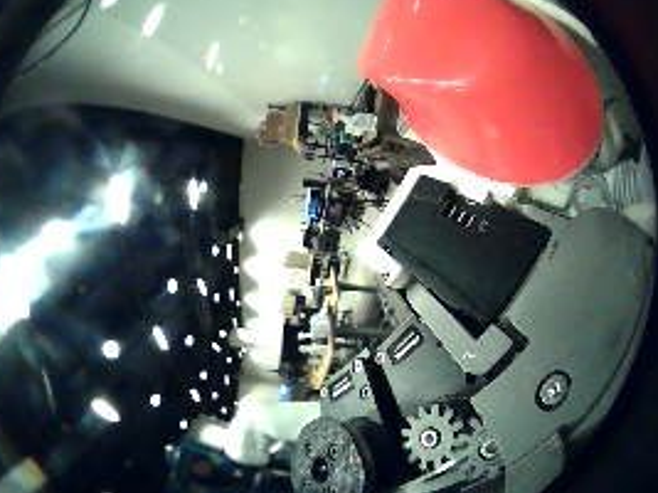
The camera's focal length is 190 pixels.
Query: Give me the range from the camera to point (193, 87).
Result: 1.25 m
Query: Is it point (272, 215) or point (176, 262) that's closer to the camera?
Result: point (176, 262)
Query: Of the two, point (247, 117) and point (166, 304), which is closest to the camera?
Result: point (247, 117)
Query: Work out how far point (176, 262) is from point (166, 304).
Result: 1.03 m
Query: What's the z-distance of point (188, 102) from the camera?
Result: 1.66 m
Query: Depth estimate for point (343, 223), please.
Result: 4.77 m
